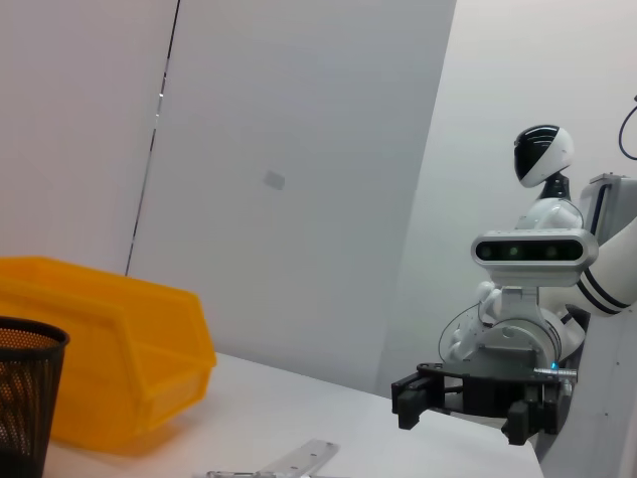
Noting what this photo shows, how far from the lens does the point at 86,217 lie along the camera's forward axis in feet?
2.614

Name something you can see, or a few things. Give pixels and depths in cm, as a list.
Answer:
- pen holder (24, 401): 37.8 cm
- ruler (288, 463): 52.2 cm

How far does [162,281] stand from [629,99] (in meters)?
2.129

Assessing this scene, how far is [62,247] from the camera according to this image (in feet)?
2.494

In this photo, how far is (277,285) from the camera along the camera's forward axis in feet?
2.917

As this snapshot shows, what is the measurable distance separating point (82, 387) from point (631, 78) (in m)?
2.470

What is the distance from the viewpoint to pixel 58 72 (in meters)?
0.692

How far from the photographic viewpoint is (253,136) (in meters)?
0.904

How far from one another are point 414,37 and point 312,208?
0.916 feet

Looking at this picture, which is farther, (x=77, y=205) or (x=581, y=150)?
(x=581, y=150)

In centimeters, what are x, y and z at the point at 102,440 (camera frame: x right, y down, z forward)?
(-16.7, 15.6, 47.5)

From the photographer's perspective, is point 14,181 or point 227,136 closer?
point 14,181

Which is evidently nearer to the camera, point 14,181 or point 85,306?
point 85,306

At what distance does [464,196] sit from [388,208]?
5.487 feet

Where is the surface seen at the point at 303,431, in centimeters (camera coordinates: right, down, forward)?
(-1.5, 19.5, 62.3)

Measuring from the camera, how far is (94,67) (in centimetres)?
75.6

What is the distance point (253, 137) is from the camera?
0.904 meters

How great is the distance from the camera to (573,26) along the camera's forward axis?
7.858 ft
